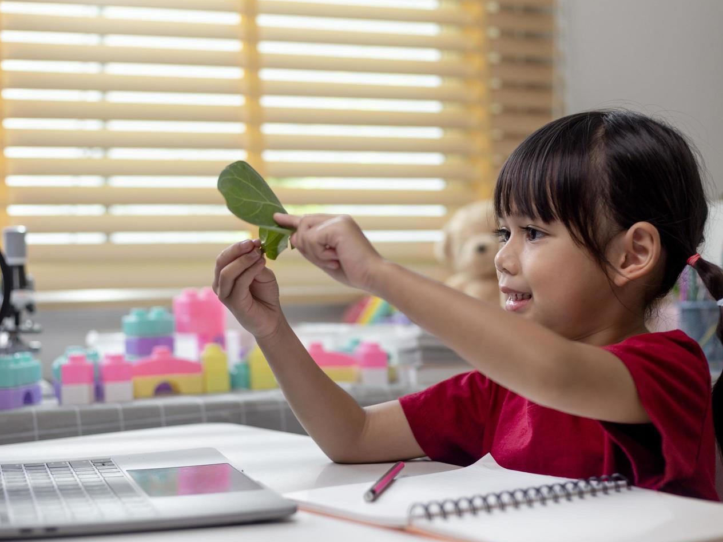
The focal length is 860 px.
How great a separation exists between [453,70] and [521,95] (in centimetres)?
20

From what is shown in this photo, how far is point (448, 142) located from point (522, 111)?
237 millimetres

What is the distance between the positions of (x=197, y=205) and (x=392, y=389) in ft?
2.41

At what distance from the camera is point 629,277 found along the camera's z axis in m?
0.82

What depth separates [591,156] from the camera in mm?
827

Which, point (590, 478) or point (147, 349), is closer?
point (590, 478)

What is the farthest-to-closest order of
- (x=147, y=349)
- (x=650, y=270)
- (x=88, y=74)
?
(x=88, y=74) > (x=147, y=349) > (x=650, y=270)

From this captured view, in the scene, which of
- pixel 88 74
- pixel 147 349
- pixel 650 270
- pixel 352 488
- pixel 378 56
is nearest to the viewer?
pixel 352 488

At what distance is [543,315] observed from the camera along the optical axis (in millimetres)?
839

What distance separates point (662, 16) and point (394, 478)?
2030mm

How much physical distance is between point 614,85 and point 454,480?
183 centimetres

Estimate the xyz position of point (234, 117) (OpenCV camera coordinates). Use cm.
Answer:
(-29, -35, 195)

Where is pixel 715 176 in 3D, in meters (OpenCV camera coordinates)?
(0.97, -0.26, 2.39)

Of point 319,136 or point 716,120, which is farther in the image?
point 716,120

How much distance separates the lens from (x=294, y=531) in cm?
54

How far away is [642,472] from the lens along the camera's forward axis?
27.8 inches

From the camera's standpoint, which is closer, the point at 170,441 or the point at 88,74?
the point at 170,441

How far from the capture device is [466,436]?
2.95ft

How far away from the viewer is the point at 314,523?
1.85 feet

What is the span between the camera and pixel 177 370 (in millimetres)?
1401

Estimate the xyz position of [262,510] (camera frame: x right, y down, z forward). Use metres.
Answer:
(-0.06, 0.15, 0.56)

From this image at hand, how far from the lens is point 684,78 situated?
238 cm

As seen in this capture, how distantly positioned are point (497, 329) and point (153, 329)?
3.09 ft
